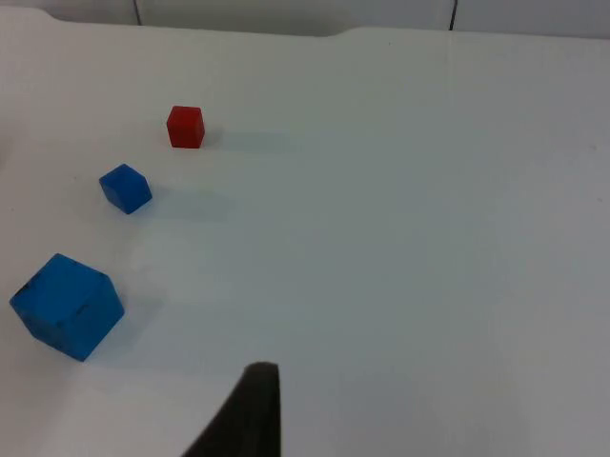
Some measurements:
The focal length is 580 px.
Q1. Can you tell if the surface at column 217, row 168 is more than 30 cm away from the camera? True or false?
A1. true

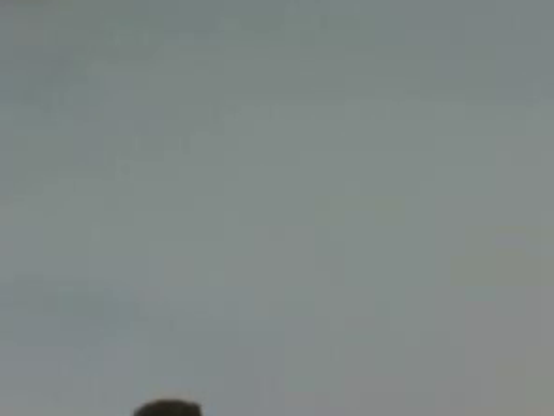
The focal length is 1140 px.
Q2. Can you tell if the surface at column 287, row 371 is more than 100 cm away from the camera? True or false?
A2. false

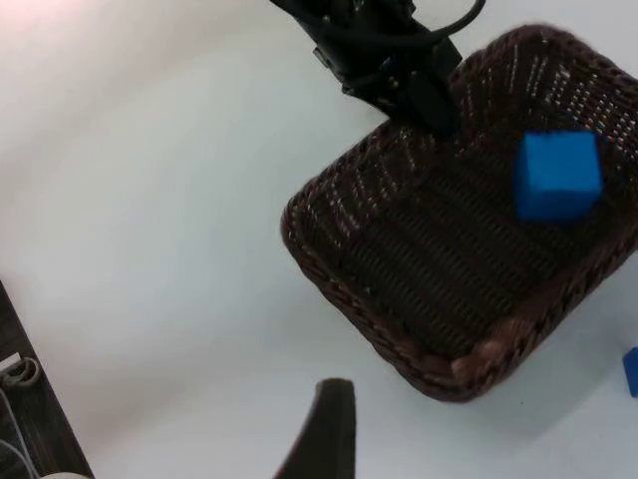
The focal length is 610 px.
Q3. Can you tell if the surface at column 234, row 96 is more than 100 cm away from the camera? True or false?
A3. false

